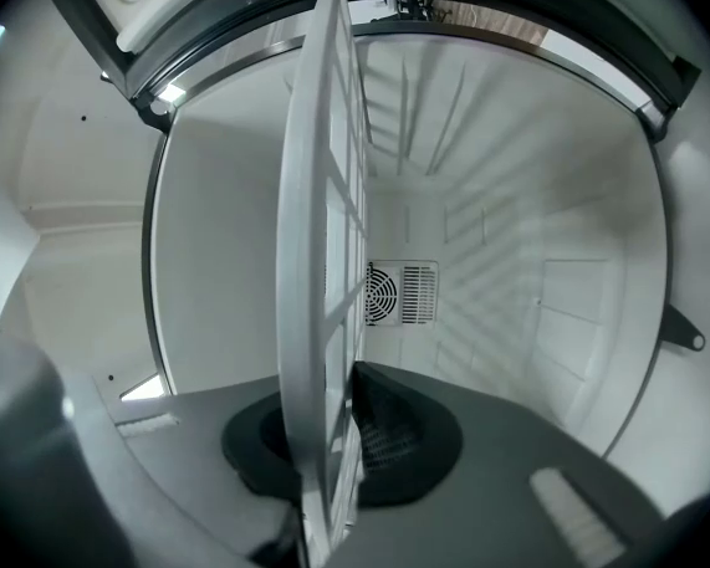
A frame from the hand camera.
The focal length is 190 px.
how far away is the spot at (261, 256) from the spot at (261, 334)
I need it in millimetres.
About 110 millimetres apart.
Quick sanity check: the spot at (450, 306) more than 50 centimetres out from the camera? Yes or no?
no
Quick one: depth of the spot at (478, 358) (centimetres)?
Roughly 28 centimetres from the viewpoint.
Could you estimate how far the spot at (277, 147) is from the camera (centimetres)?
The camera is 17 centimetres from the spot at (277, 147).
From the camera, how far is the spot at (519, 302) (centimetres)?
I'd estimate 26 centimetres.
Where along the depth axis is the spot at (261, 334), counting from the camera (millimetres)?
I'd estimate 244 millimetres.
